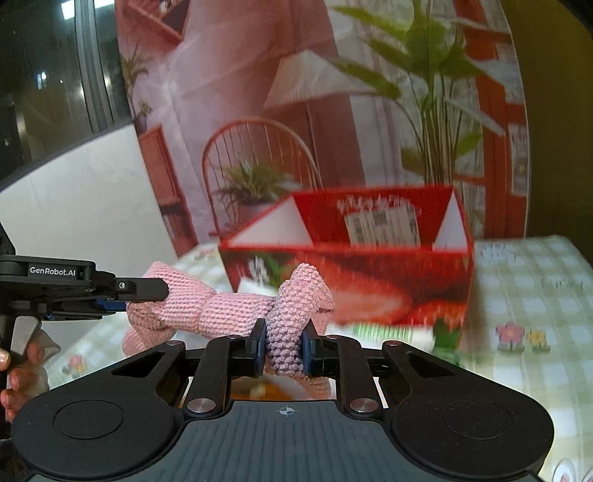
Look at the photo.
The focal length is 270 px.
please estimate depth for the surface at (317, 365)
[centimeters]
The depth is 9.1 cm.
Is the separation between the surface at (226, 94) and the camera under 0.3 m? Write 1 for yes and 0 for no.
0
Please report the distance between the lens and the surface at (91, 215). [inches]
Roughly 40.9 in.
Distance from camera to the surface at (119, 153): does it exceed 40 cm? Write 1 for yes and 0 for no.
1
